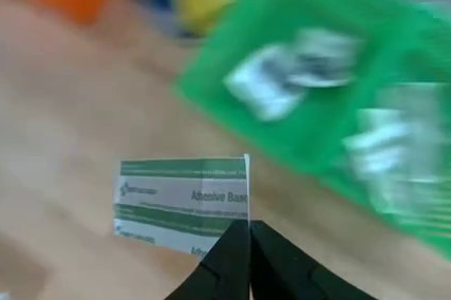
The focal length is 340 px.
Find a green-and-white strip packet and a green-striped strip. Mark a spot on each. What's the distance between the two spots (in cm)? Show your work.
Green-and-white strip packet: at (182, 197), depth: about 13.2 cm
Green-striped strip: at (207, 226), depth: about 12.3 cm
Difference in the image plane: about 1.4 cm
Depth difference = 13.2 - 12.3 = 0.9 cm
Straight-line distance = sqrt(difference in the image plane^2 + depth difference^2) = sqrt(1.4^2 + 0.9^2) = 1.7 cm
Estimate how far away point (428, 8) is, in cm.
24.1
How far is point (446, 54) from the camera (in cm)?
26.3
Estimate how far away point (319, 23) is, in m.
0.30
